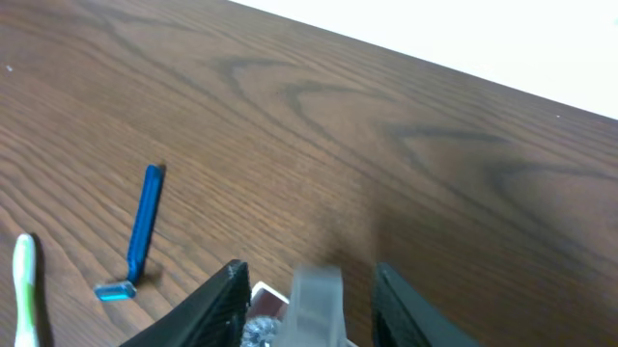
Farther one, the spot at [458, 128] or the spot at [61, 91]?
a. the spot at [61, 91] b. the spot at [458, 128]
a. the spot at [61, 91]
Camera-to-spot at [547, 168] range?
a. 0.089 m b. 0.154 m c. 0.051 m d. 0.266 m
d. 0.266 m
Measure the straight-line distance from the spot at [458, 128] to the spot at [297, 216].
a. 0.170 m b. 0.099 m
a. 0.170 m
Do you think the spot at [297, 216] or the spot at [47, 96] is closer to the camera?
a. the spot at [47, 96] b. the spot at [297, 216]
b. the spot at [297, 216]
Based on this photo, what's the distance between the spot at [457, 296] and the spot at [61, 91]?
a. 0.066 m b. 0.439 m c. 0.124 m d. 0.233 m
b. 0.439 m
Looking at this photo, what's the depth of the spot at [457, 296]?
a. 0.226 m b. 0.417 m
a. 0.226 m
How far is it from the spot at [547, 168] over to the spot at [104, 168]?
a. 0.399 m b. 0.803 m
a. 0.399 m
